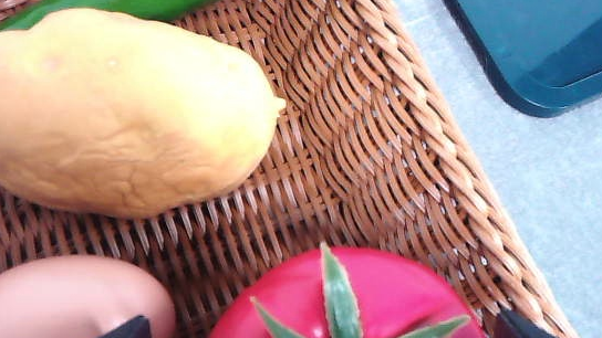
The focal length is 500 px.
Q1. Pushing the egg at (x=56, y=310) from its right side in the image, would it travel toward the edge or the middle of the photo?
A1. The edge

Q2. Compared with the spot now at the image centre, does the yellowish potato slip out of the picture earlier or later when the camera turns left?
A2. Later

Q3. If you crop this photo a little at a time from the top edge, which of the egg at (x=56, y=310) or the yellowish potato gets cut off first?
A3. The yellowish potato

Q4. Placing a thin print of this photo face down on a lightbox and looking down through the paper, which side would the yellowish potato appear on: right or left?
A4. Right

Q5. Does dragging the egg at (x=56, y=310) leftward take it away from the middle of the image?
A5. Yes

